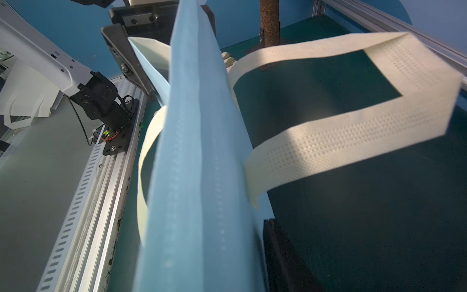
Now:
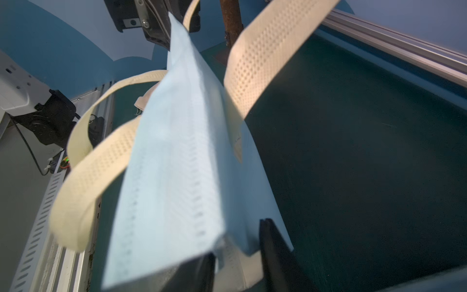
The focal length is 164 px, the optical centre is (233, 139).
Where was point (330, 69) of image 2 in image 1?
[367, 81]
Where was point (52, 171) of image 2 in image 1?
[95, 142]
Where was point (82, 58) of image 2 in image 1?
hidden
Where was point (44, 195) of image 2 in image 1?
[87, 161]
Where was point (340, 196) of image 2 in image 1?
[350, 220]
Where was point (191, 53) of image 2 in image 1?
moved
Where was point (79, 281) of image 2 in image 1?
[109, 240]
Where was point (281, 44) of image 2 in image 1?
moved
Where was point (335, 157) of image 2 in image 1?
[353, 179]
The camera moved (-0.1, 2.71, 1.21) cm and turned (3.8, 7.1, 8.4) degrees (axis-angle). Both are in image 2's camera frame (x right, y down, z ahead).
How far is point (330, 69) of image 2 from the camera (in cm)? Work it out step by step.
Match in image 1: (367, 81)
Lens distortion: small, but non-square pixels can throw off triangulation
Depth by eye ≈ 45.1 cm
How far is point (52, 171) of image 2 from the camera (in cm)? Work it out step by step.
Match in image 1: (95, 142)
Lens distortion: small
Without the rotation = (95, 142) rotated by (-3.8, -7.1, -8.4) degrees = (58, 178)
Disparity in y = 178 − 171 = 7 px, too small to triangulate
Depth by eye ≈ 43.2 cm
